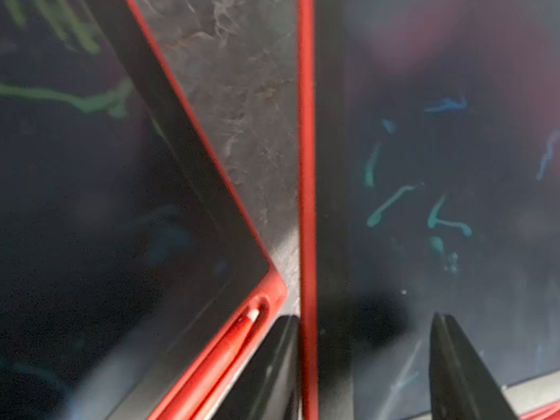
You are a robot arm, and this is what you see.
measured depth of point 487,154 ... 103 mm
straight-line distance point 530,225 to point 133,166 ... 124 mm
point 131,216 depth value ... 106 mm
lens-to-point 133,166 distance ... 106 mm
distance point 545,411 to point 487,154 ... 85 mm
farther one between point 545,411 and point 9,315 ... point 545,411
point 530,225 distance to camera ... 108 mm
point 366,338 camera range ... 95 mm
